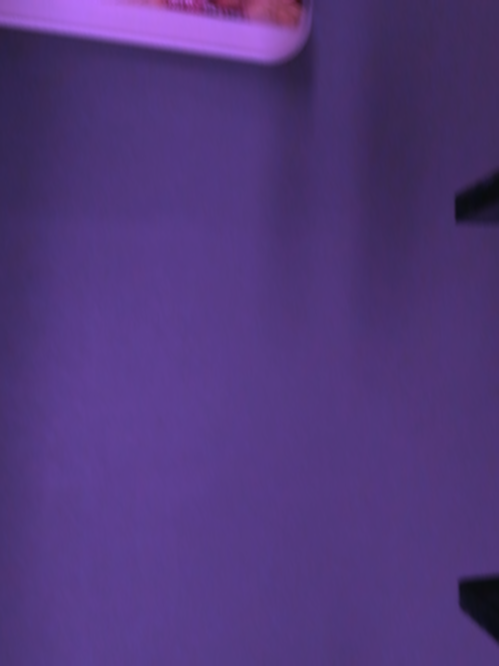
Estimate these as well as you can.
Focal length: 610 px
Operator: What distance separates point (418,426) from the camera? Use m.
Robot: 0.532 metres
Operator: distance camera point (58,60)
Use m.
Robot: 0.463 metres
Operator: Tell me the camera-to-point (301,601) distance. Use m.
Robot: 0.528 metres
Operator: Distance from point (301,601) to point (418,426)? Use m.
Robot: 0.188 metres
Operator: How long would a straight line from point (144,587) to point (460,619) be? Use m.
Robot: 0.300 metres
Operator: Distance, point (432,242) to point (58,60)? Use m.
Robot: 0.331 metres
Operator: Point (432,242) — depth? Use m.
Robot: 0.521 metres
